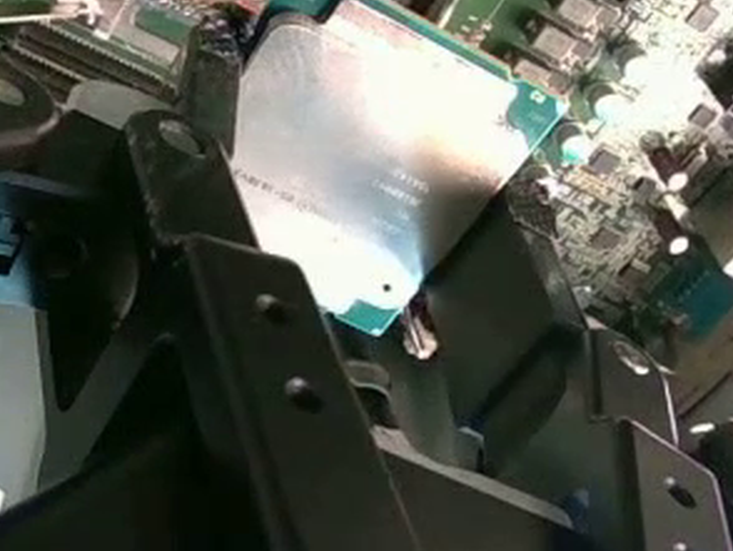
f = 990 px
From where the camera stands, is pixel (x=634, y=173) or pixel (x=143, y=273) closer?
pixel (x=143, y=273)

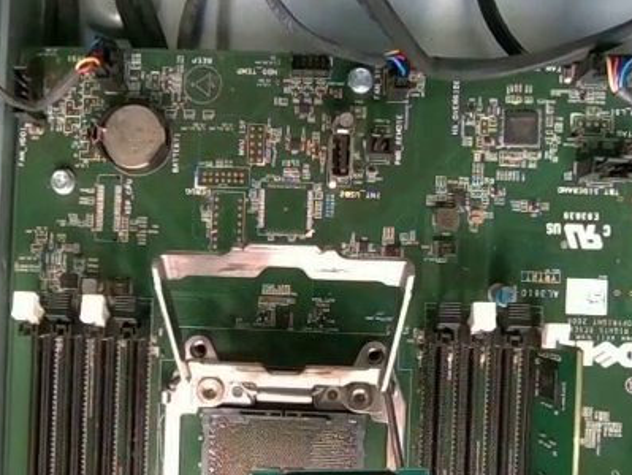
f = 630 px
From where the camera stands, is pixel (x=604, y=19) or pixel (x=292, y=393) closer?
pixel (x=292, y=393)

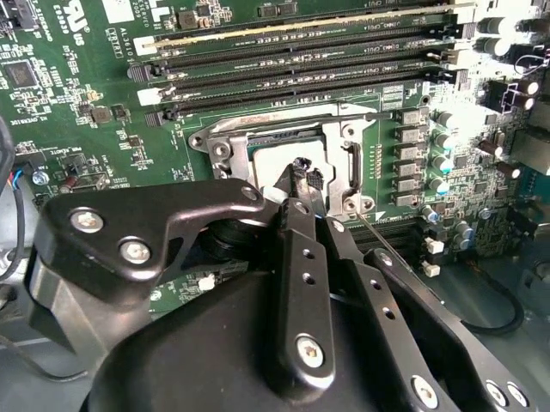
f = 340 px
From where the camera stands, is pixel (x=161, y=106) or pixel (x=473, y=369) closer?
pixel (x=473, y=369)

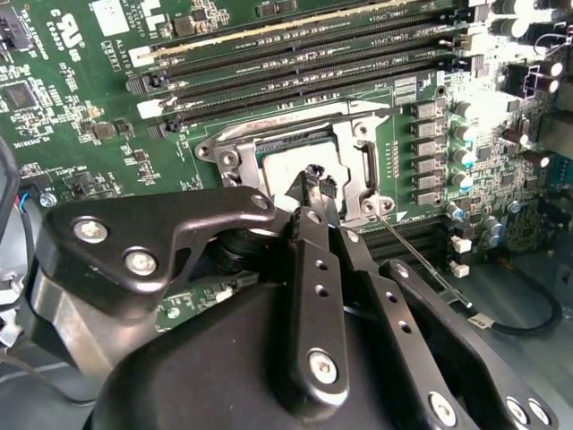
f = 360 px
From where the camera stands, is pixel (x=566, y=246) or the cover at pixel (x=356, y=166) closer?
cover at pixel (x=356, y=166)

